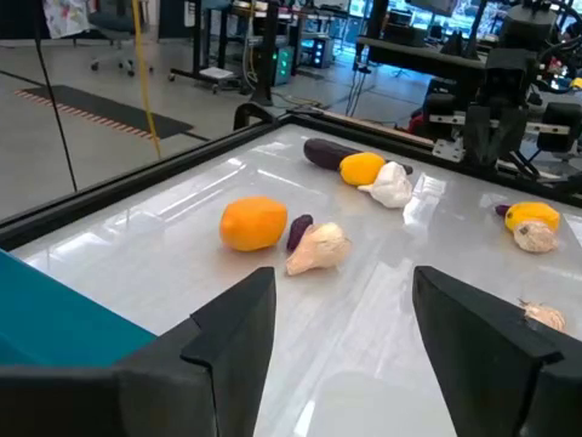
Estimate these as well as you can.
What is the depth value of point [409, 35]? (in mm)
1272 mm
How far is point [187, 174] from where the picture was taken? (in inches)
20.4 in
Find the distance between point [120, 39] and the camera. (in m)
5.048 m
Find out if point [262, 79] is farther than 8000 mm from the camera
no
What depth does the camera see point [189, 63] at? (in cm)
507.8 cm
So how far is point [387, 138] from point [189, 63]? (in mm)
4910 mm
